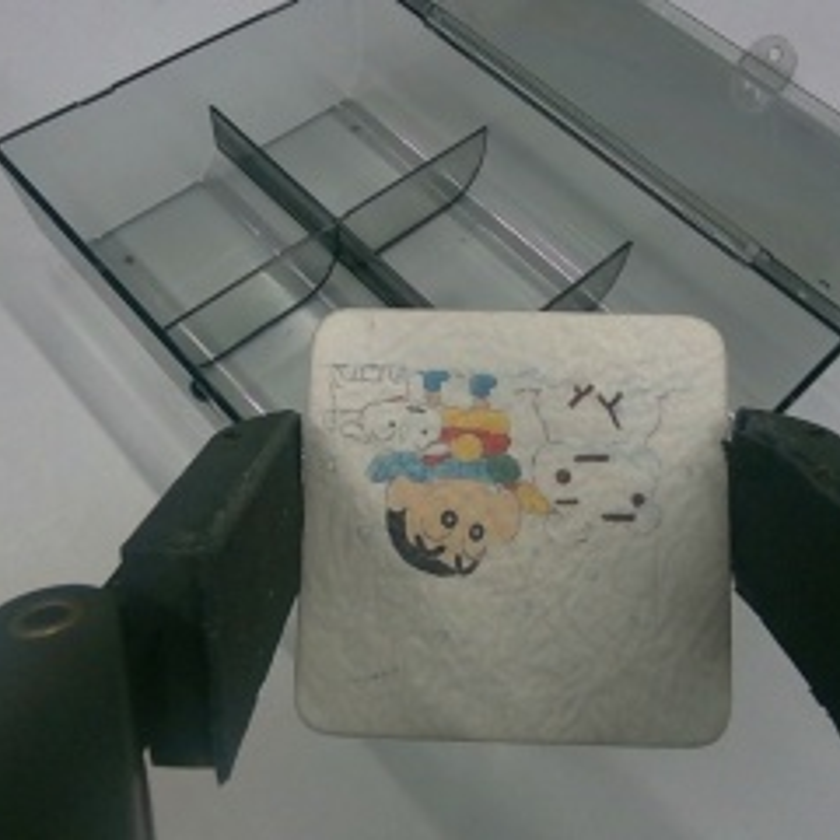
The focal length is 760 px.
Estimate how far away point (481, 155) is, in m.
0.242
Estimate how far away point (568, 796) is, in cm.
17.3
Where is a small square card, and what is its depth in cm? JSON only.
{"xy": [516, 617], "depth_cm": 9.2}
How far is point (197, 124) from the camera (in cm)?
23.0
